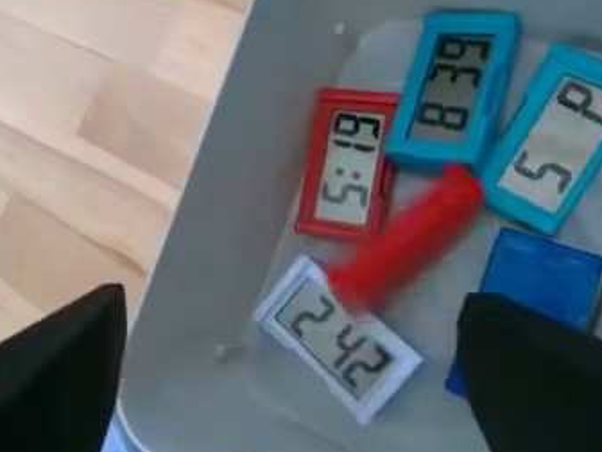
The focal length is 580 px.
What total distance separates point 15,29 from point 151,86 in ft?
0.388

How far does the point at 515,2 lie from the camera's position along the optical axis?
21.7cm

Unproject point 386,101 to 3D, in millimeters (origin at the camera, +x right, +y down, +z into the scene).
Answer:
(33, -50, 237)

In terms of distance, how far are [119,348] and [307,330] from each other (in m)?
0.150

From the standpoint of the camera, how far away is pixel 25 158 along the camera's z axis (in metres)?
0.323

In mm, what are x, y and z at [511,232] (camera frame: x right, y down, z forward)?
(72, 2, 210)

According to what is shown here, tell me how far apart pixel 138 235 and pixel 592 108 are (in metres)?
0.203

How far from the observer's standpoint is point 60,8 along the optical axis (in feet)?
1.087

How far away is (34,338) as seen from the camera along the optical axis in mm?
77

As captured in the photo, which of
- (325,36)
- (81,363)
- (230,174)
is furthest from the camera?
(325,36)

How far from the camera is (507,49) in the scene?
0.712 feet

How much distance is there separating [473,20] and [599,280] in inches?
4.08

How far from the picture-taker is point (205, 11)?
0.966 feet

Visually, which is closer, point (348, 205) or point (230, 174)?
point (230, 174)

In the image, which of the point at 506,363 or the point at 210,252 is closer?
the point at 506,363

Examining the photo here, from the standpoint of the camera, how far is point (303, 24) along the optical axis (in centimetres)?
21.9

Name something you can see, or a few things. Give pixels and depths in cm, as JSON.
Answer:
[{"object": "plain blue block", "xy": [524, 284], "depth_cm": 20.5}]

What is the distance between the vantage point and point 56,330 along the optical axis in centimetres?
8.0
